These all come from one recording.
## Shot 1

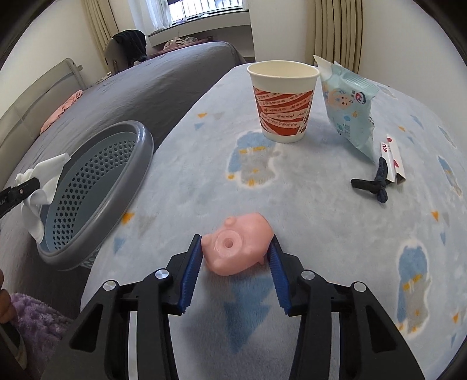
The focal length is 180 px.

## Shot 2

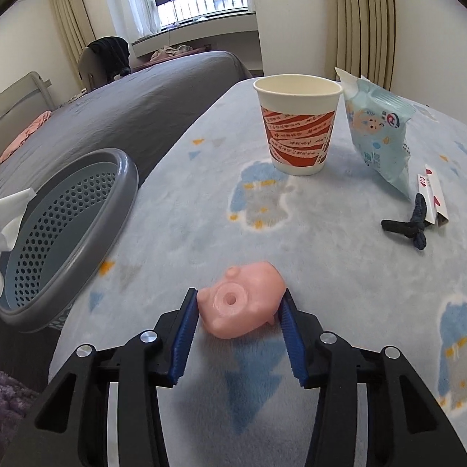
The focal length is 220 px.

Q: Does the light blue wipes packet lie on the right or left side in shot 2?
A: right
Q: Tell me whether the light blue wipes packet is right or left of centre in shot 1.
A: right
